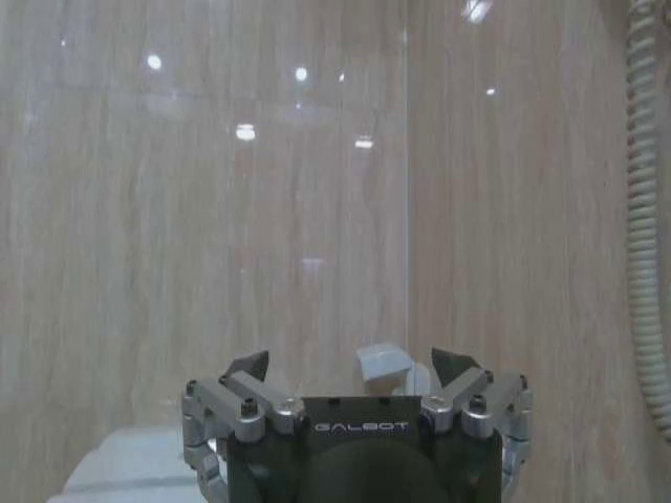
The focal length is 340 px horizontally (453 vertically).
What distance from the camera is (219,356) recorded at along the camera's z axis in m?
0.840

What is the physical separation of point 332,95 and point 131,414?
787mm

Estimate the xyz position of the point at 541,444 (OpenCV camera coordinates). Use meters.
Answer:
(0.252, 0.178, 0.418)

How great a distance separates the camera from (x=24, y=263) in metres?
0.806

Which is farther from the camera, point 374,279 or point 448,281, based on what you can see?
point 374,279

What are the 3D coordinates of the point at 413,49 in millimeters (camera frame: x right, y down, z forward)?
(201, -409, 911)

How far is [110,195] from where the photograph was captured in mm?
838

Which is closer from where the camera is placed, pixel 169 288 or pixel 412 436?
pixel 412 436

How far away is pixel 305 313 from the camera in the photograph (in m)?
0.871

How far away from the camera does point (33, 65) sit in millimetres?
847

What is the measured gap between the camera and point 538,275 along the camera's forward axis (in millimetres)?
435

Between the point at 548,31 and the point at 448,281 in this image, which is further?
the point at 448,281

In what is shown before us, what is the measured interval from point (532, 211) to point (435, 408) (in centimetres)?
38.5

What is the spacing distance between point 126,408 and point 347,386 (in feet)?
1.755

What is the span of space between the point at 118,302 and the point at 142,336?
0.084 metres

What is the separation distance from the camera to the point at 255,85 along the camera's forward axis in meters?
0.901

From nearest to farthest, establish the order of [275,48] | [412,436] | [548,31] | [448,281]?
[412,436]
[548,31]
[448,281]
[275,48]

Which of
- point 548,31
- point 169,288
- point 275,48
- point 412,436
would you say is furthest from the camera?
point 275,48

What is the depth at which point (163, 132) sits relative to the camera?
0.864 metres

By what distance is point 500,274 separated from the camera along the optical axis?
20.17 inches

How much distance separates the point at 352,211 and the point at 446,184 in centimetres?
27.2

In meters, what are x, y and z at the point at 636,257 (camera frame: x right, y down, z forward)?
(0.229, 0.002, 0.259)

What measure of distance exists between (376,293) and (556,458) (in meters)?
0.533
